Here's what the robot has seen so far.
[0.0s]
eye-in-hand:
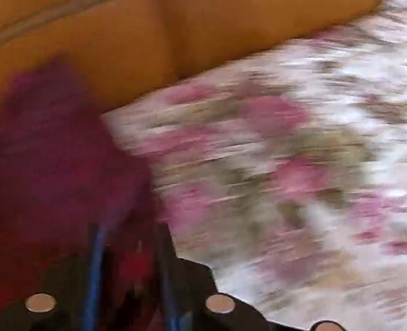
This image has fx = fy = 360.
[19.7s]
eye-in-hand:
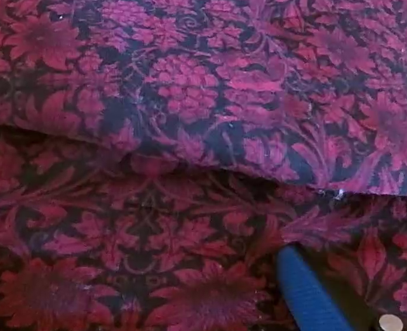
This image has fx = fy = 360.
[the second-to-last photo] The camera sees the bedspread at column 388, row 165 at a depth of 32 cm.
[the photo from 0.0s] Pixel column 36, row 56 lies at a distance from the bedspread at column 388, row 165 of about 38 cm.
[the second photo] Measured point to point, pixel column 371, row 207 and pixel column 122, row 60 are 11 cm apart.
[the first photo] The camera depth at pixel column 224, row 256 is 28 cm.
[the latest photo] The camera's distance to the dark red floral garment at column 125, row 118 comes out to 11 cm.
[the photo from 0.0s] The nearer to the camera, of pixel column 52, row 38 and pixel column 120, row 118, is pixel column 52, row 38.
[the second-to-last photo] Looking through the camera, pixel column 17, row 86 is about 36 cm away.
